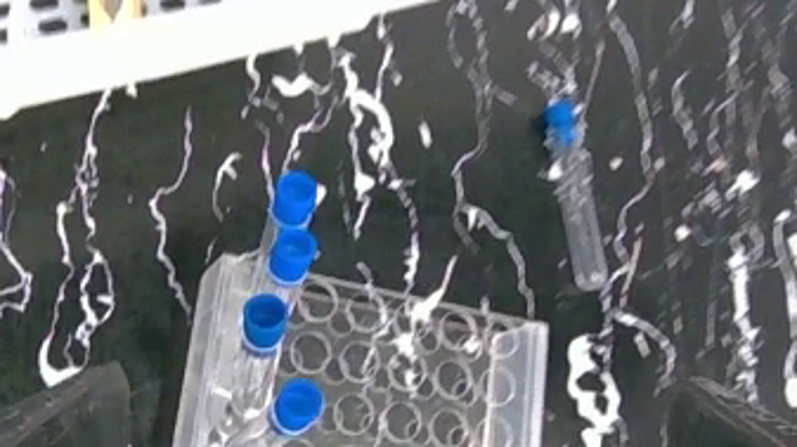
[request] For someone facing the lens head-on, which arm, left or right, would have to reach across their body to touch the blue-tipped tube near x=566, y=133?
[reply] Right.
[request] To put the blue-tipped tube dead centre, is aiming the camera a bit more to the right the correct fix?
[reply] Yes.
